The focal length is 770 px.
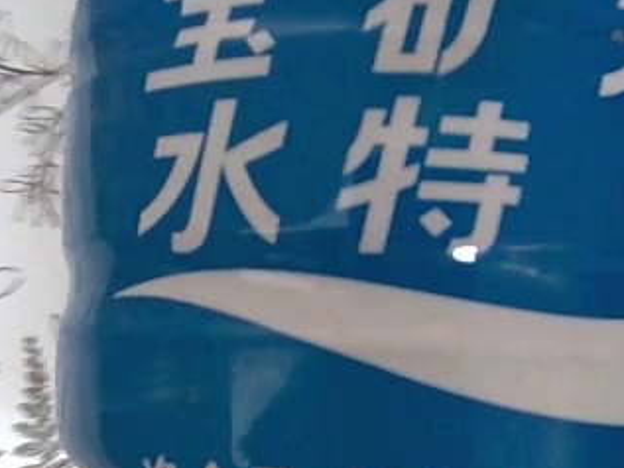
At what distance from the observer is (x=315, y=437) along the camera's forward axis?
0.192 ft

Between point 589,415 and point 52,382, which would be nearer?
point 589,415

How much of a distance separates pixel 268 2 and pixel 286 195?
0.016 m

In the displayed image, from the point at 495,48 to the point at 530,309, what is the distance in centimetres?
2.1

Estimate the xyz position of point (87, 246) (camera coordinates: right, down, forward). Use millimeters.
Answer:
(-21, 1, 72)

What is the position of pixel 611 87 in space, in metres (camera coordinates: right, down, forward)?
(0.025, -0.012, 0.064)

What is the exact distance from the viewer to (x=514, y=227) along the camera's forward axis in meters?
0.060

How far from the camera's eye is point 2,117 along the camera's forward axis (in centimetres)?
15.0

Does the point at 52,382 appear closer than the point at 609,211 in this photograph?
No

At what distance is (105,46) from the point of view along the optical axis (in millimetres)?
72

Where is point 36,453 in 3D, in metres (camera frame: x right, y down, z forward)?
(-0.050, 0.040, 0.140)

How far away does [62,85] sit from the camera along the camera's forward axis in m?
0.148

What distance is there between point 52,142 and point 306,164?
9.9cm

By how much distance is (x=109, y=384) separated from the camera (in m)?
0.067

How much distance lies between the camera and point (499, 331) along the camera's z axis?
60mm

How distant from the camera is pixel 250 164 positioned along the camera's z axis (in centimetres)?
6.2

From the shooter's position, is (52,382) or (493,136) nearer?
(493,136)

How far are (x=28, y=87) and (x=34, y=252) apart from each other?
1.25 inches

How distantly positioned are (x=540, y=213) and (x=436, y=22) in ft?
0.057

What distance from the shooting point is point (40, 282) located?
5.68 inches
